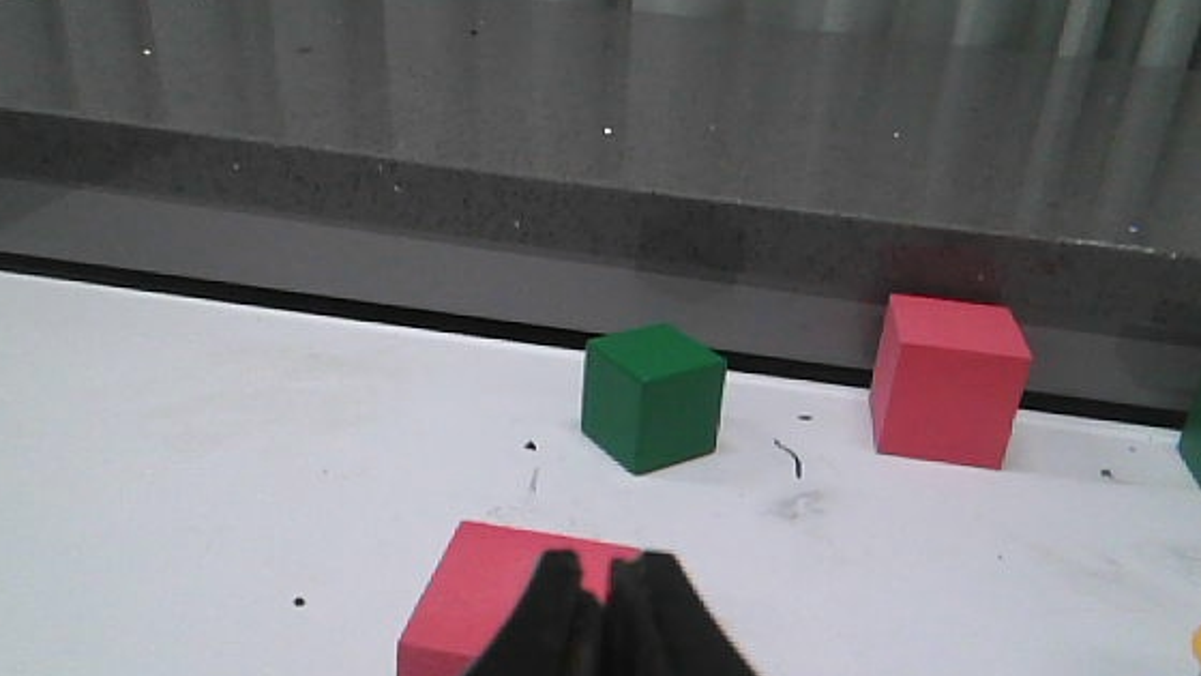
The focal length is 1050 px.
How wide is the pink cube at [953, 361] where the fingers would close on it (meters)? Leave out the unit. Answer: 0.067
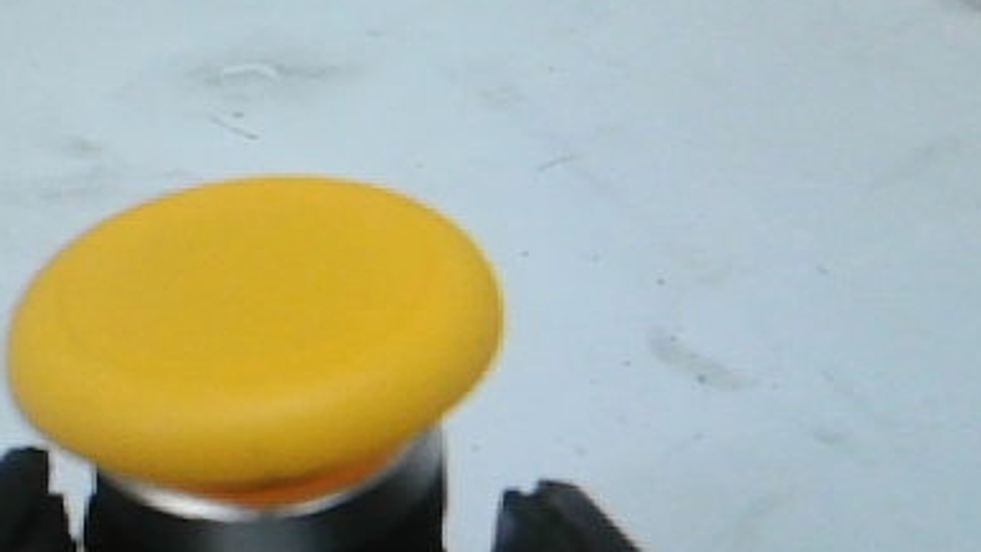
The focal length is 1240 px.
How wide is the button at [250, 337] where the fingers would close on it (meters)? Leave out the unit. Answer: 0.040
